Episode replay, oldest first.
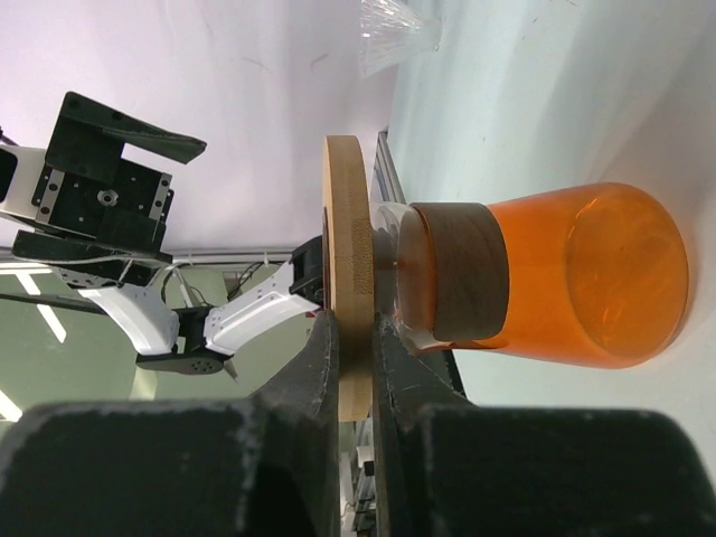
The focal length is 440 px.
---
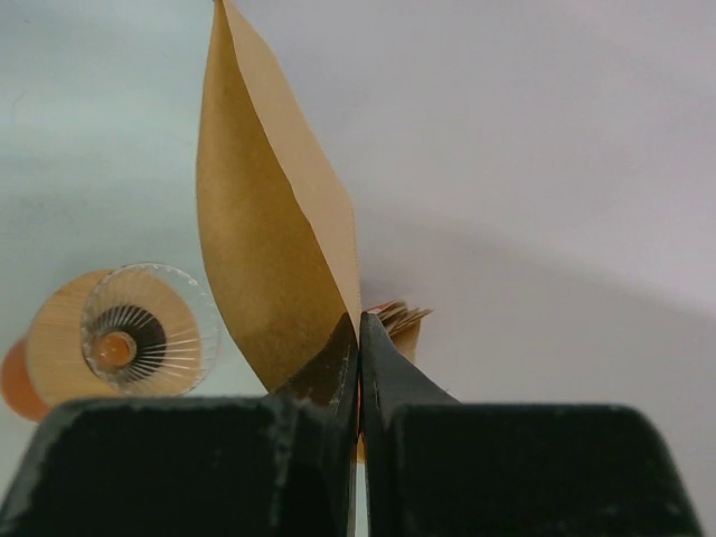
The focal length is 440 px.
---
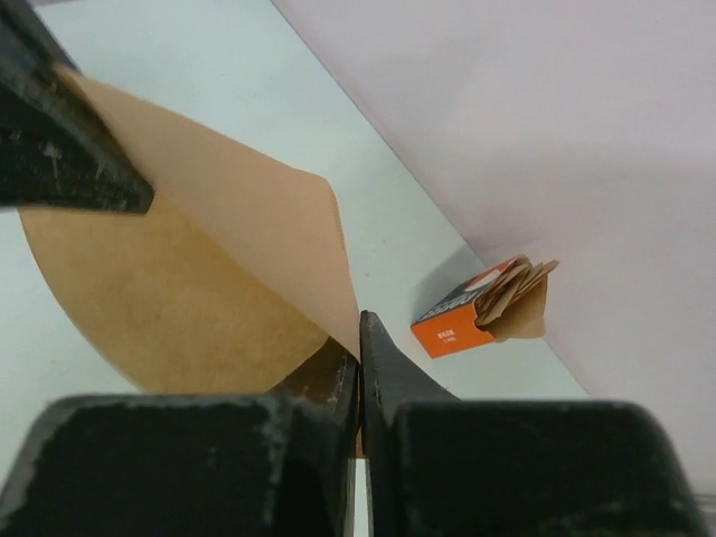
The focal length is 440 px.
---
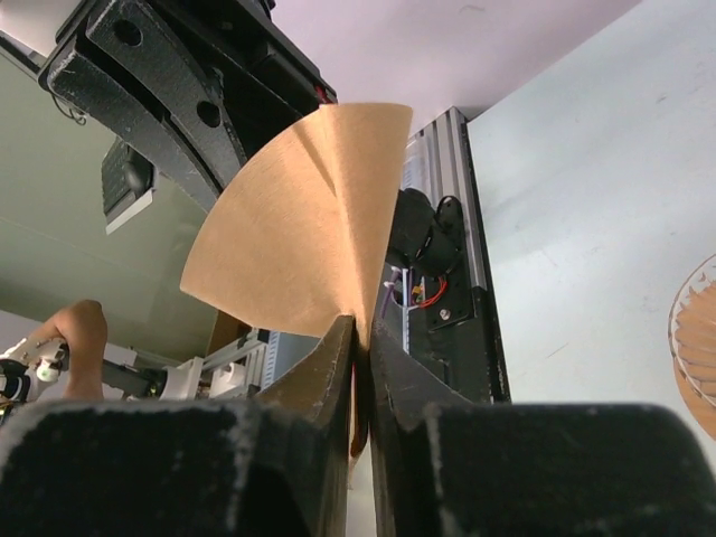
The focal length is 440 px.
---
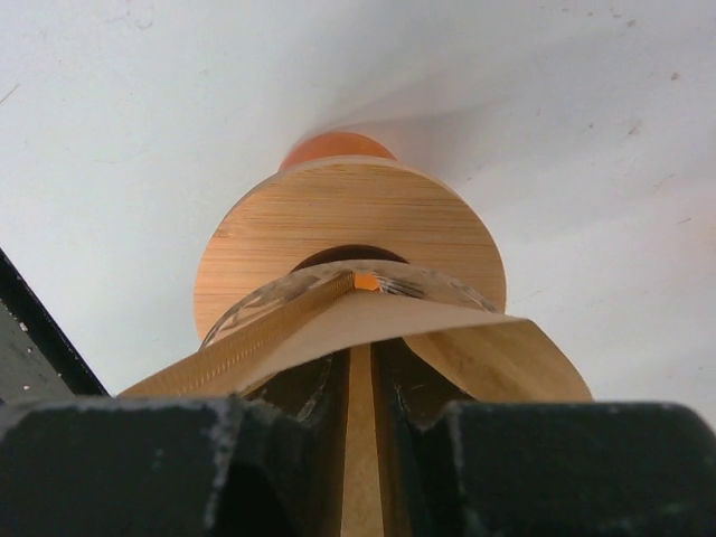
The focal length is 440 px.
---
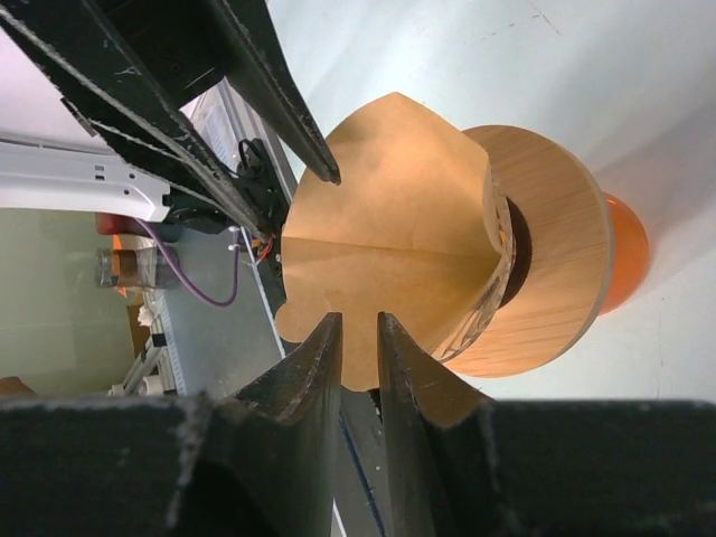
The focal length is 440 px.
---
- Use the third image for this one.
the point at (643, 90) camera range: 47.3 centimetres.
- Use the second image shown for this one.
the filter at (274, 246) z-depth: 11.9 centimetres.
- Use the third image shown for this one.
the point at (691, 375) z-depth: 61.0 centimetres.
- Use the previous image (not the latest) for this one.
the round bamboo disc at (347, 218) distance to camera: 15.0 centimetres.
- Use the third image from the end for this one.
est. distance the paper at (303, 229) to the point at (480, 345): 41.7 centimetres.
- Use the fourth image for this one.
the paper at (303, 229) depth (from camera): 15.0 centimetres.
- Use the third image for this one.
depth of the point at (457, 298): 59.3 centimetres.
